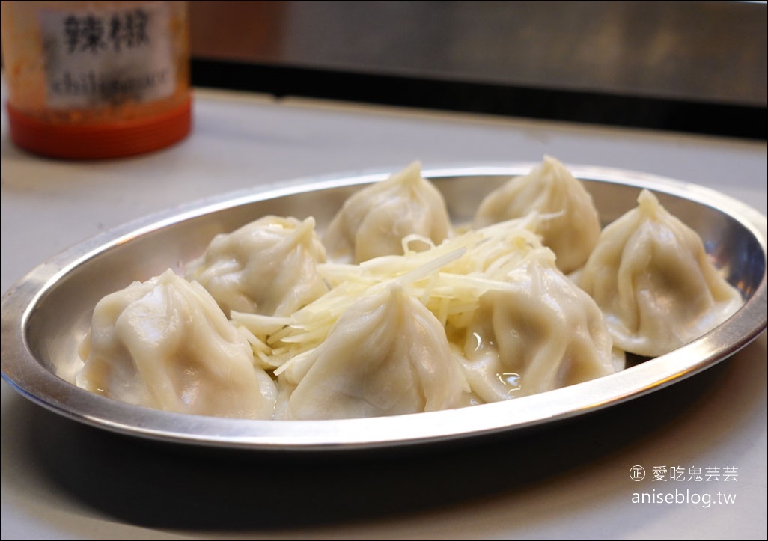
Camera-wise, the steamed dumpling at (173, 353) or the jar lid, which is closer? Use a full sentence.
Between the jar lid and the steamed dumpling at (173, 353), the nearer to the camera turns out to be the steamed dumpling.
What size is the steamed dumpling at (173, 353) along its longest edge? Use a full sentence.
In the real world, the longest dimension of the steamed dumpling at (173, 353) is about 0.052 metres.
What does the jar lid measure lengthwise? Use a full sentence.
The longest measurement of the jar lid is around 0.070 metres.
